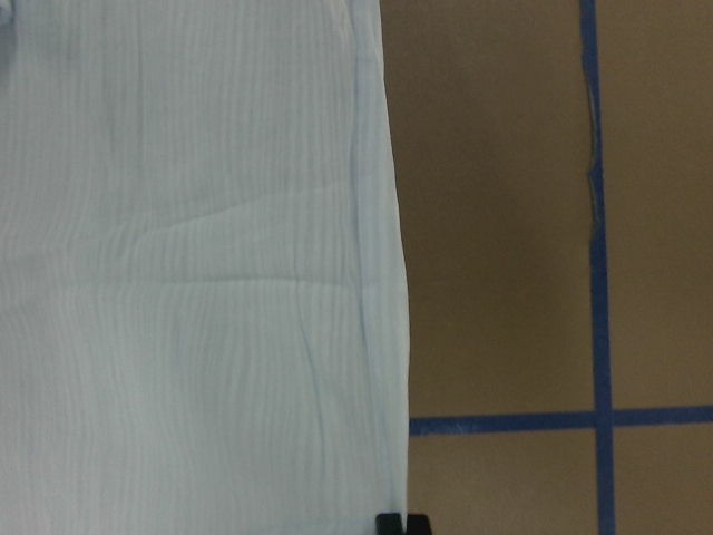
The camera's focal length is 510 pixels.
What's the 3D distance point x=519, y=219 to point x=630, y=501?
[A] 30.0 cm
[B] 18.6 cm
B
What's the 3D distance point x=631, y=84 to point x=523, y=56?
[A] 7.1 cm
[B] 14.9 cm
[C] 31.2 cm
A
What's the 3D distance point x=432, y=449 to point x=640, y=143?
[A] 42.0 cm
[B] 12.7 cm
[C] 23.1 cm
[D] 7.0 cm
C
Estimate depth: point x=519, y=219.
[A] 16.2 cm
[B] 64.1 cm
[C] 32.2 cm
C
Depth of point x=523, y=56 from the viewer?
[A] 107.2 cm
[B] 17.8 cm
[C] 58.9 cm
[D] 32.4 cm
D
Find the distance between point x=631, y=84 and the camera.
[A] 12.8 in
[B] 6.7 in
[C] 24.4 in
A
